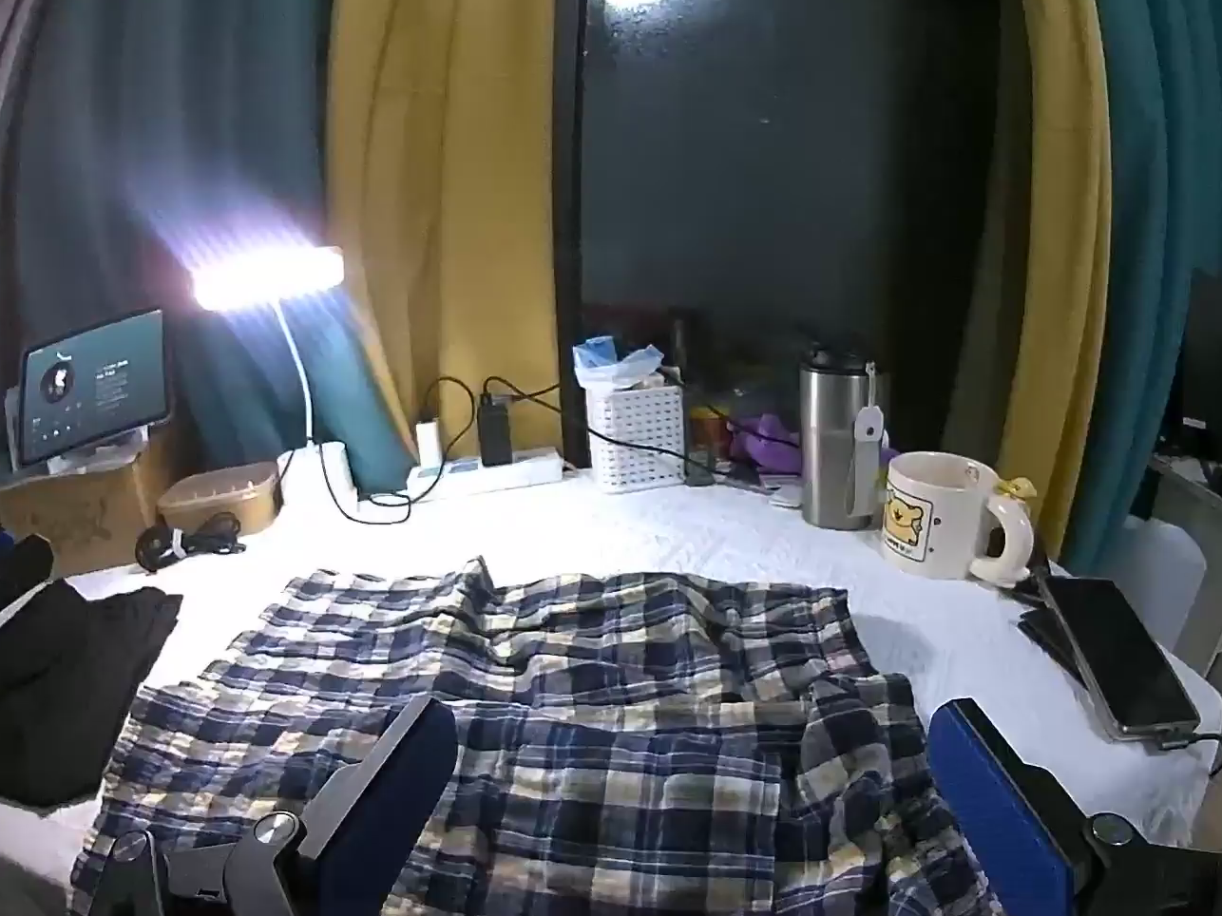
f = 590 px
Question: Once the image is turned upside down by a half-turn rotation, is the phone on the left or right of the steel tumbler?
Answer: Left.

Question: I want a half-size crop that excludes the phone. Which half do I discard, right or left?
Answer: Right.

Question: A person stands in front of the camera, facing it. Which of their hands, right or left, is nearer to the mug?
Answer: Left.

Question: If a fog effect that thickens with distance were added to this image, which of the phone or the steel tumbler would look more washed out?
Answer: The steel tumbler.

Question: In image coordinates where y increases downward, which object has the smaller y value: the phone or the mug?
Answer: The mug.

Question: In the OpenGL convention, where the camera looks down the negative z axis, which object has a z value nearer to zero, the steel tumbler or the phone?
Answer: The phone.

